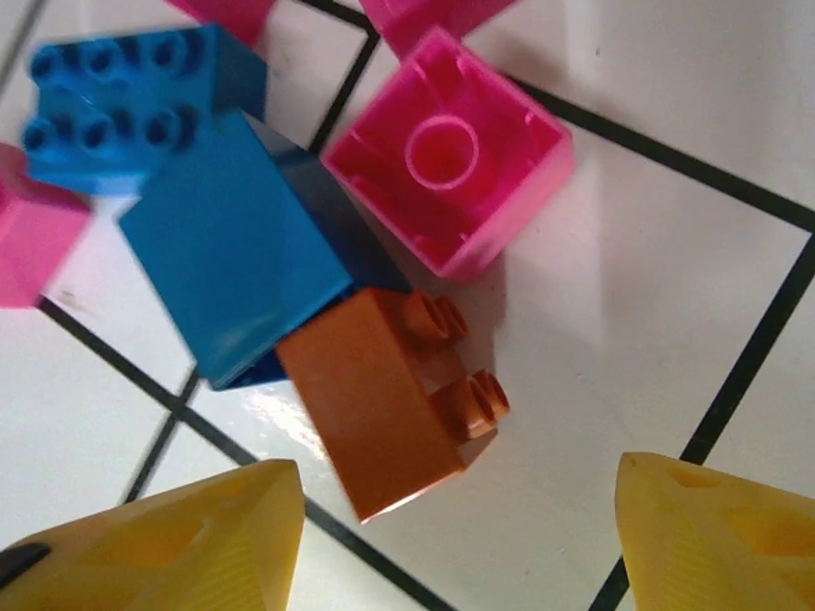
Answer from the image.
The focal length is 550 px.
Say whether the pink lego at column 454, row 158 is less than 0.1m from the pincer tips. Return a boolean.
true
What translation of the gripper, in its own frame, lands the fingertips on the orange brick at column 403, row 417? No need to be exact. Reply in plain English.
About 0.01m to the left, 0.02m up and 0.00m back.
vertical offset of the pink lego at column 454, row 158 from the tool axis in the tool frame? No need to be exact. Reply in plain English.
For the arm to point straight at the pink lego at column 454, row 158, its up/down shift in gripper coordinates is 0.05m up.
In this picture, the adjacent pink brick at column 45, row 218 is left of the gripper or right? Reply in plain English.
Left, judging by the image.
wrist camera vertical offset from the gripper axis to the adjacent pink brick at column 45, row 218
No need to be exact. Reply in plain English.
Around 0.03m up, I think.
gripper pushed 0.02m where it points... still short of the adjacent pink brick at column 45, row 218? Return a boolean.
true
